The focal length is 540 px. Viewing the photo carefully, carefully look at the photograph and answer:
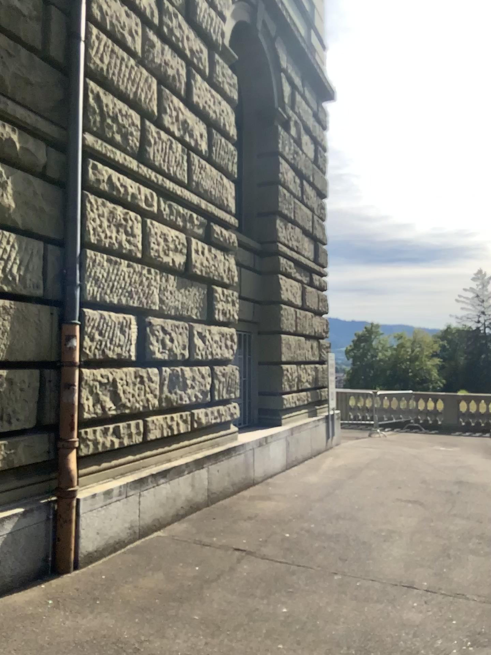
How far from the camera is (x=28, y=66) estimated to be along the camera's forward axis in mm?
4293

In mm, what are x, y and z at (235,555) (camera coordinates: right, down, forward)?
(-77, 1959, 4508)

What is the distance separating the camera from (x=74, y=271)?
452 centimetres

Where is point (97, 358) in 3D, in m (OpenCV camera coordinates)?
(-1.29, 0.33, 4.72)

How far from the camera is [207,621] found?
346 cm

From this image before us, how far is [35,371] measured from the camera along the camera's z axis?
418cm

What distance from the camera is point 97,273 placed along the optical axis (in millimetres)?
4816

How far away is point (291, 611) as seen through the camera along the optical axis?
3.60m

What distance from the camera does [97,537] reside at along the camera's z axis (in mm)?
4391

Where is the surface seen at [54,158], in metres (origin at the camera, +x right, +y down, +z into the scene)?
(-1.60, -1.36, 4.53)

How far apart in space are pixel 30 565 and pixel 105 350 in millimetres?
1784

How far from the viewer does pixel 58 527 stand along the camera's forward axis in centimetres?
415

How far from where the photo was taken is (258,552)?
457cm

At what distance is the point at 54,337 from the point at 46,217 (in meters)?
0.97

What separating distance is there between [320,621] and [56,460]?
7.39ft
